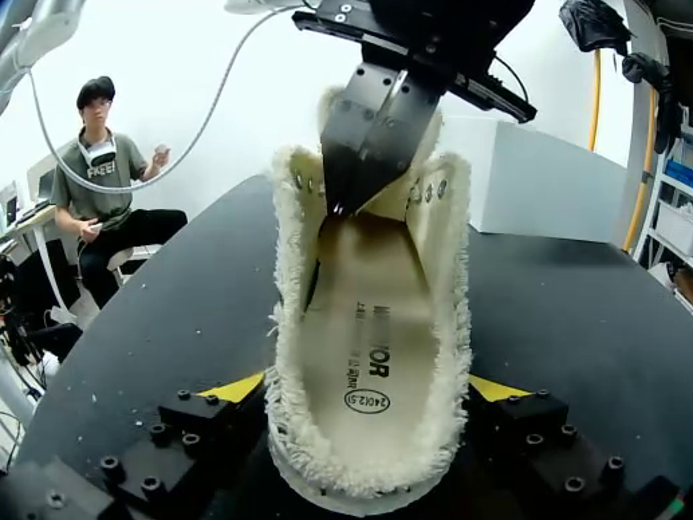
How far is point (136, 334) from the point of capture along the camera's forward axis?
153mm

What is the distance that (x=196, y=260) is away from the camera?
249mm

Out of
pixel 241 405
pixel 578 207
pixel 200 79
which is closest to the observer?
pixel 241 405

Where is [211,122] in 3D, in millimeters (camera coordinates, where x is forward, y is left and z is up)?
(1318, 763, 775)

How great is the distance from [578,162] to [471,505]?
1.311ft

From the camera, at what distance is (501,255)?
26.5cm

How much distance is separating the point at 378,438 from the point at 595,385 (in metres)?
0.146

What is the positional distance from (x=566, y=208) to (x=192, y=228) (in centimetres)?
50.5

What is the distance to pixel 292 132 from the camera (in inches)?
53.82

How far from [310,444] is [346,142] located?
12.4cm

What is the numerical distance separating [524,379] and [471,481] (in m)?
0.071

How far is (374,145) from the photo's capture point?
12.6cm

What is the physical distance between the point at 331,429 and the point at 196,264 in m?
0.216

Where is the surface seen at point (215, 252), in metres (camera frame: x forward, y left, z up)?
(0.262, 0.131, 0.009)

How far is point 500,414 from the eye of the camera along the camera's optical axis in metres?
0.065

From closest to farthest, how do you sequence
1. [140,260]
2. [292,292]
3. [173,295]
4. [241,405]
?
[241,405] → [292,292] → [173,295] → [140,260]

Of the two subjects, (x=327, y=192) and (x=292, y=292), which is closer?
(x=292, y=292)

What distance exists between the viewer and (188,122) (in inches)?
50.15

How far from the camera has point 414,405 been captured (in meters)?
0.092

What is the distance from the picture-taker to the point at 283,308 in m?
0.096

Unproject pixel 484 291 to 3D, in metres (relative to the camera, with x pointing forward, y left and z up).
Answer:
(0.206, -0.110, -0.024)

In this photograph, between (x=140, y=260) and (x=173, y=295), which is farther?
(x=140, y=260)

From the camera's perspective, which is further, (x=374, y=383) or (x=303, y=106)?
(x=303, y=106)
